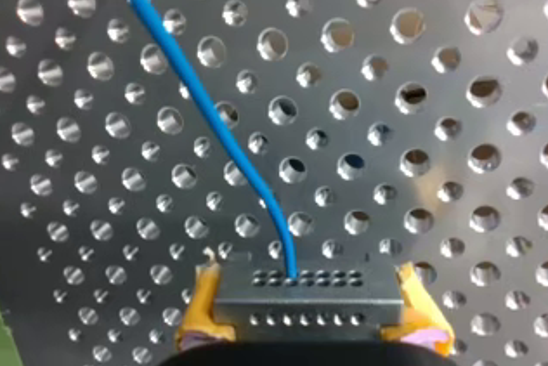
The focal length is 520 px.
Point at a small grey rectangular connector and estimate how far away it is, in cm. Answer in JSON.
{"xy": [333, 306], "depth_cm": 11.3}
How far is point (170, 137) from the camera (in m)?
0.179
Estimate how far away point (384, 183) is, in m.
0.168
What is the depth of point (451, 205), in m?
0.166
